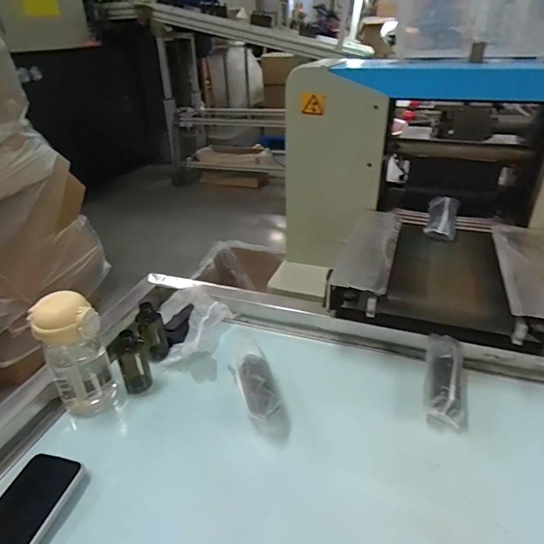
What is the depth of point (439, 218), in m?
0.770
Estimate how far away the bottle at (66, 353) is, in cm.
58.5
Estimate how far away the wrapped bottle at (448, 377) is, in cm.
61.0
